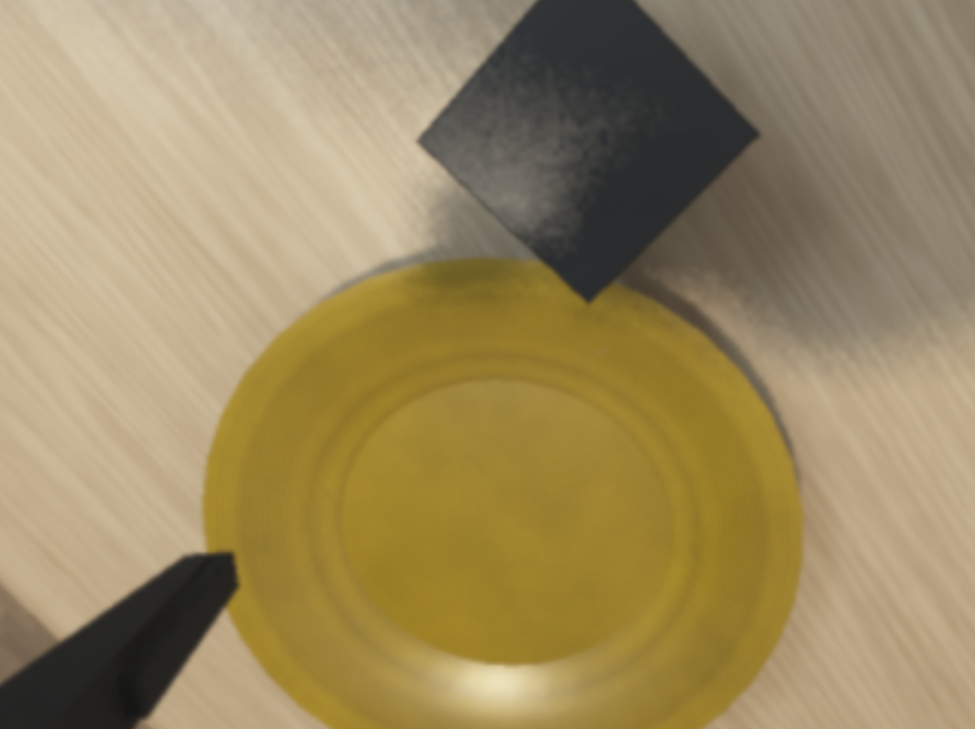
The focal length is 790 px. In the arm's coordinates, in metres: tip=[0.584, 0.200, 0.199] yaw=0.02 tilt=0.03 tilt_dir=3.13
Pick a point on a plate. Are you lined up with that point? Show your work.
Plate: at (502, 523)
Going straight down, the gripper lands at: (633, 319)
Offset right in the picture: about -0.038 m
Offset up in the picture: about -0.069 m
Picture right, in the arm's axes = (cos(yaw), sin(yaw)) = (cos(0.02), sin(0.02)) = (1.000, 0.020)
Picture up, in the arm's axes = (-sin(yaw), cos(yaw)) = (-0.020, 1.000)
Move = offset right * picture right + offset up * picture up = -0.038 * (1.000, 0.020) + (-0.069) * (-0.020, 1.000) = (-0.037, -0.070) m
Target = tip + move = (0.584, 0.200) + (-0.037, -0.070) = (0.547, 0.130) m
Length of the move = sqrt((-0.037)^2 + (-0.070)^2) = 0.079 m
Lined up (within 0.02 m)? 0.079 >= 0.02, so no
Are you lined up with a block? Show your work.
Block: at (587, 129)
Going straight down, the gripper lands at: (633, 319)
Offset right in the picture: about -0.011 m
Offset up in the picture: about 0.050 m
Picture right, in the arm's axes = (cos(yaw), sin(yaw)) = (cos(0.02), sin(0.02)) = (1.000, 0.020)
Picture up, in the arm's axes = (-sin(yaw), cos(yaw)) = (-0.020, 1.000)
Move = offset right * picture right + offset up * picture up = -0.011 * (1.000, 0.020) + 0.050 * (-0.020, 1.000) = (-0.012, 0.050) m
Target = tip + move = (0.584, 0.200) + (-0.012, 0.050) = (0.572, 0.250) m
Length of the move = sqrt((-0.012)^2 + 0.050^2) = 0.051 m
Lined up (within 0.02 m)? 0.051 >= 0.02, so no
